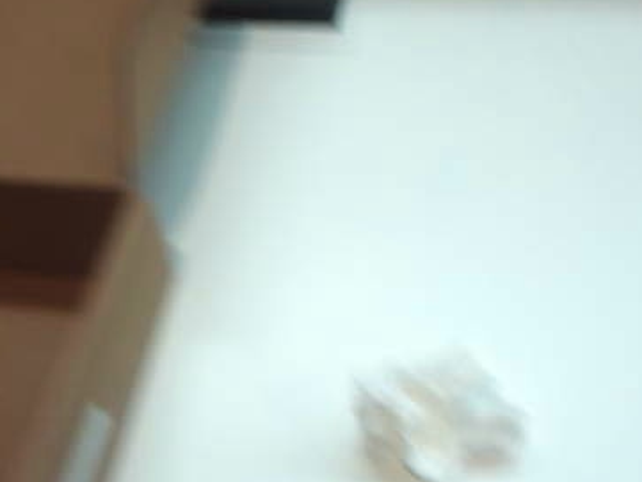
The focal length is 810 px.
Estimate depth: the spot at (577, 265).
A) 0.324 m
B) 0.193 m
A) 0.324 m
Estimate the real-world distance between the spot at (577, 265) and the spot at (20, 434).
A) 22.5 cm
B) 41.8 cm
A) 22.5 cm
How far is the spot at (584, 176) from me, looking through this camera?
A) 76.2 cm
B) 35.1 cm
B) 35.1 cm
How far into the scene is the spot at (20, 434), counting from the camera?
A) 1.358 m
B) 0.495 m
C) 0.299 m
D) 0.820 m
C) 0.299 m
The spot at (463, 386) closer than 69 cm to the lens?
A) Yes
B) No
A) Yes
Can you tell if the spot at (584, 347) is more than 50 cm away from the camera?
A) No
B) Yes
A) No
